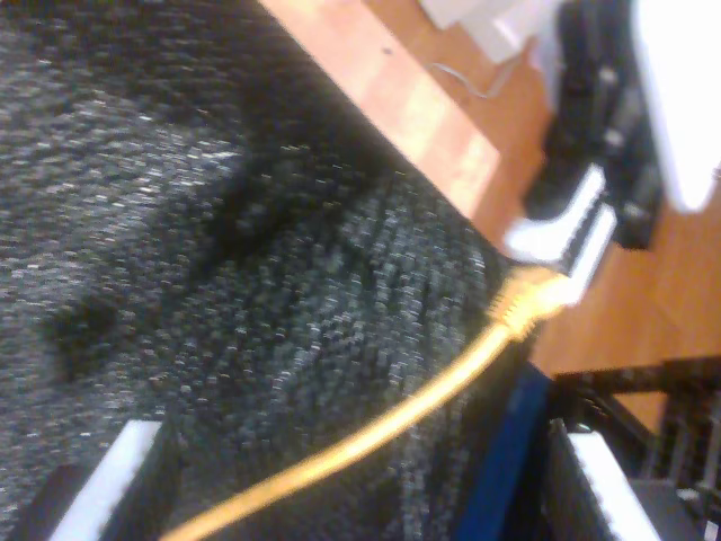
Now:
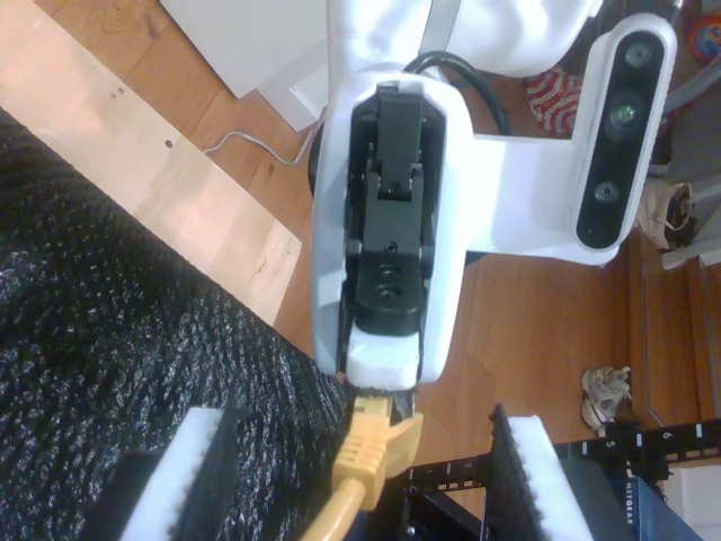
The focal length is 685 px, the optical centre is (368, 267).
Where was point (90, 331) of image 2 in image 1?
[317, 197]
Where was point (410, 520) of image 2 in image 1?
[584, 419]
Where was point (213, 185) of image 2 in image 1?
[422, 92]
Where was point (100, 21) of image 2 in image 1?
out of view
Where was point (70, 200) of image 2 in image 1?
[308, 83]
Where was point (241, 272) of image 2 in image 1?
[440, 174]
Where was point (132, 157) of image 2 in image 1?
[354, 60]
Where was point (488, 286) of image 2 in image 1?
[686, 240]
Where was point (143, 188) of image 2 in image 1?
[361, 89]
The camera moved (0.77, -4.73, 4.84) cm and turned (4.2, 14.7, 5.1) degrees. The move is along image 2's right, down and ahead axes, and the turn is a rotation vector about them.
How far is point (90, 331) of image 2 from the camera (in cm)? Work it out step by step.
Same point in image 1: (317, 197)
Lens distortion: small
Corrected for the turn = (317, 197) rotated by (-4.2, -14.7, -5.1) degrees = (129, 258)
Shift in y = 258 - 331 = -73 px
Pixels from centre = 258 - 267 = -9 px
Depth = (focal length * move down - pixels from centre * move ahead) / shift = (685 * (-4.73) - (-9) * 4.84) / (-73) = (-3240.05 - (-43.56)) / (-73) = -3196.49 / (-73) = 43.8 cm
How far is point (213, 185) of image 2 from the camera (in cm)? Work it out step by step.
Same point in image 1: (422, 92)
Lens distortion: small
Corrected for the turn = (422, 92) rotated by (-4.2, -14.7, -5.1) degrees = (232, 146)
Shift in y = 146 - 185 = -39 px
Pixels from centre = 146 - 267 = -121 px
Depth = (focal length * move down - pixels from centre * move ahead) / shift = (685 * (-4.73) - (-121) * 4.84) / (-39) = (-3240.05 - (-585.64)) / (-39) = -2654.41 / (-39) = 68.1 cm
